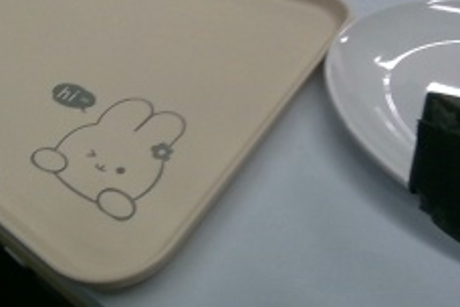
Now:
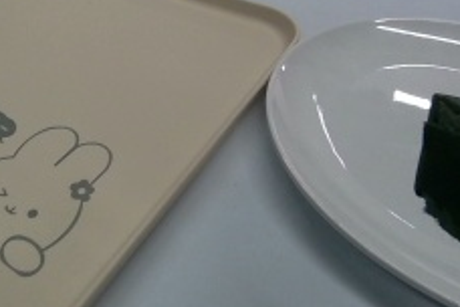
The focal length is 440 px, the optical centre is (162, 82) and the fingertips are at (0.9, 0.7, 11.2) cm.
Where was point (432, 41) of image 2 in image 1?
out of view
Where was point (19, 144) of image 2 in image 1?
[100, 113]
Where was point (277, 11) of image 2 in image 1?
out of view
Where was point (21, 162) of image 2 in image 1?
[104, 128]
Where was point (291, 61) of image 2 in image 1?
[349, 37]
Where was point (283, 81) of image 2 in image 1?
[343, 56]
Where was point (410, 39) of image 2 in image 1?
out of view
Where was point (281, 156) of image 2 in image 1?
[345, 122]
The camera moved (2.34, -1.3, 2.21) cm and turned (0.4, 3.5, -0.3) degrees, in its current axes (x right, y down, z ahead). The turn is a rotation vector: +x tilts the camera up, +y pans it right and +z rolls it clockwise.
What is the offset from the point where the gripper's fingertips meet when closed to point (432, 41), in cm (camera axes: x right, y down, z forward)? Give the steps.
Match in image 1: out of view, so can't triangulate
Depth by eye ≈ 28.2 cm
Right of the camera ≈ 17.5 cm
Down from the camera ≈ -2.6 cm
From the fingertips = (right, down, depth) - fingertips = (17.5, -2.6, 28.2) - (0.9, 0.7, 11.2) = (16.6, -3.3, 17.0) cm
Between the fingers? no
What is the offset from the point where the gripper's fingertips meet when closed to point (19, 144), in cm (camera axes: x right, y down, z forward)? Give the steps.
Match in image 1: (100, 113)
Lens distortion: small
Without the rotation = (100, 113) rotated by (-0.4, -3.5, 0.3) degrees = (72, 116)
Parallax in x = 72 - 19 = 53 px
Pixels from centre = 72 - 162 = -90 px
Depth = (focal length × move right - pixels from centre × move ahead) / parallax = (440 × 2.34 - (-90) × 2.21) / 53 = (1029.6 - (-198.9)) / 53 = 1228.5 / 53 = 23.2 cm
Right of the camera = (x - centre x) × depth / focal length = (19 - 162) × 23.2 / 440 = -7.5 cm
Down from the camera = (y - centre y) × depth / focal length = (144 - 82) × 23.2 / 440 = 3.3 cm
From the fingertips = (right, down, depth) - fingertips = (-7.5, 3.3, 23.2) - (0.9, 0.7, 11.2) = (-8.4, 2.6, 12.0) cm
Between the fingers? no
